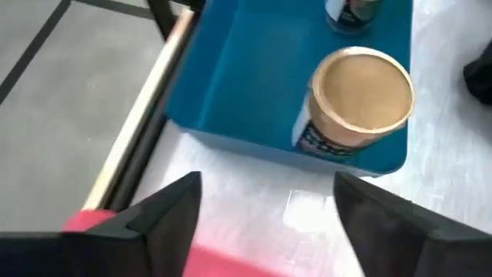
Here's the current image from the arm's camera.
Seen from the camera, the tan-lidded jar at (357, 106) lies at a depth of 0.141 m.
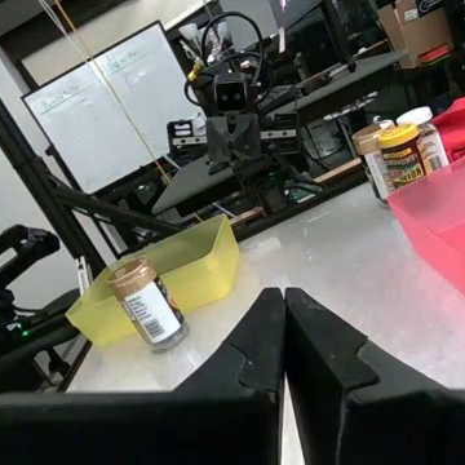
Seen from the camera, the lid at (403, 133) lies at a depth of 0.506 m.
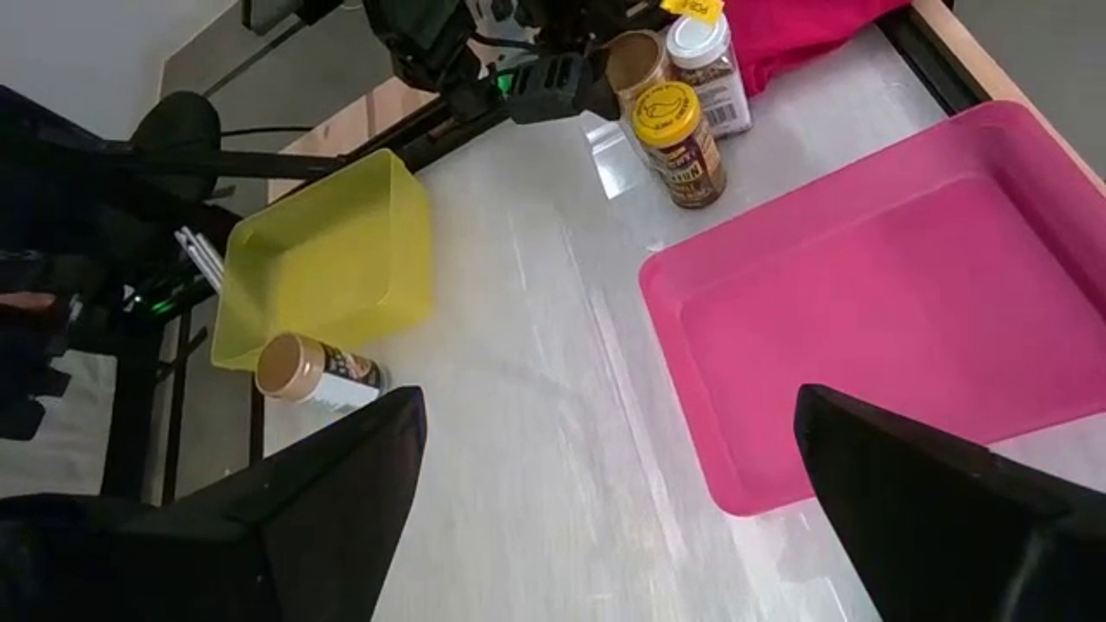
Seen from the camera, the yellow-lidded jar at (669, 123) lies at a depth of 0.393 m.
